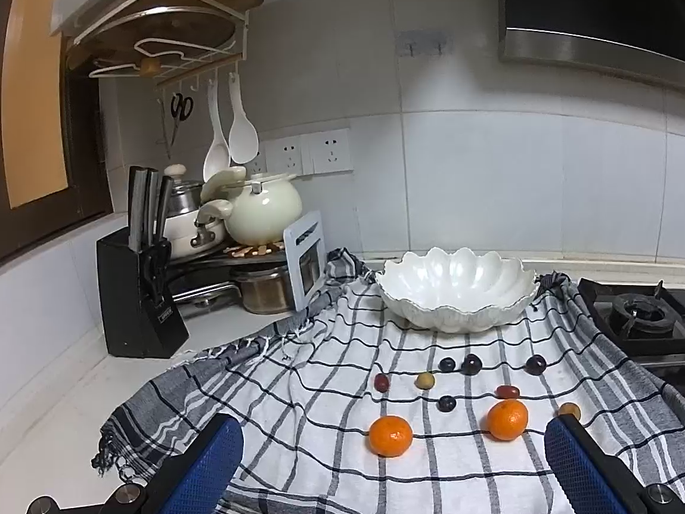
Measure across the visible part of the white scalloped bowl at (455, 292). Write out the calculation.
Actual size ≈ 27.1 cm
Edge pixels: (381, 290), (535, 290)
Size in the image = 535 - 381 = 154 px
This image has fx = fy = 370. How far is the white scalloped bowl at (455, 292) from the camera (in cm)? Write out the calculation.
Depth = focal length · actual size / size in the image = 370 · 27.1 / 154 = 65.1 cm
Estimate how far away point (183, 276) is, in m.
0.79
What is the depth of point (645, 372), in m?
0.40
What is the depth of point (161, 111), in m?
0.60
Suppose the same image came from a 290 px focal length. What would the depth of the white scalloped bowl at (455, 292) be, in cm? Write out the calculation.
Depth = focal length · actual size / size in the image = 290 · 27.1 / 154 = 51.0 cm
